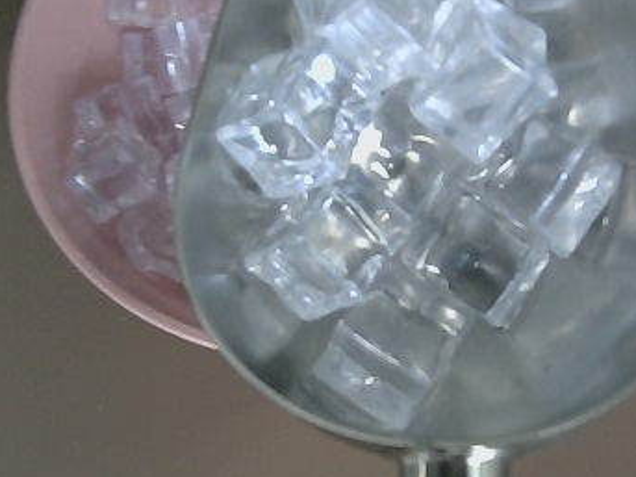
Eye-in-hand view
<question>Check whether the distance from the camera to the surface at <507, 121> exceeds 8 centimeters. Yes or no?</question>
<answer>Yes</answer>
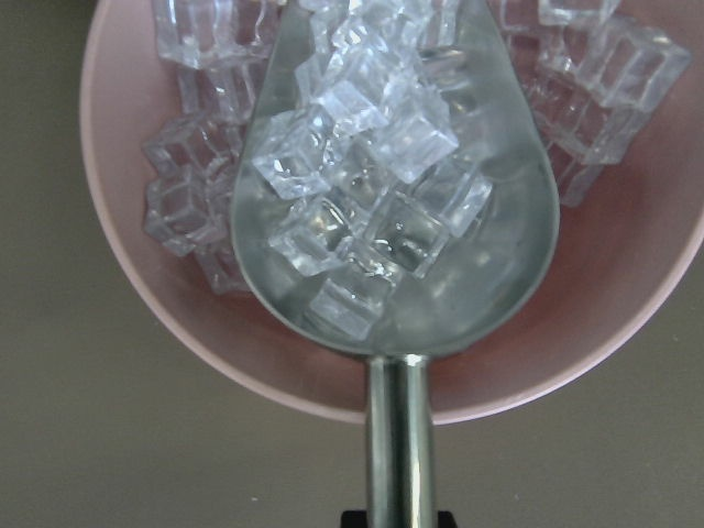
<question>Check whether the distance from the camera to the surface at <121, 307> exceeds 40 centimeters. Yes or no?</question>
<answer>No</answer>
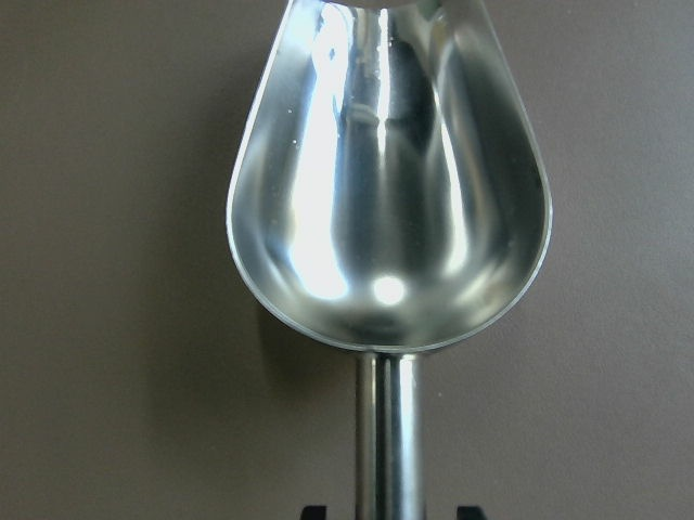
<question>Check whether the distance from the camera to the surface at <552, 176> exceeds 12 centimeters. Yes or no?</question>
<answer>Yes</answer>
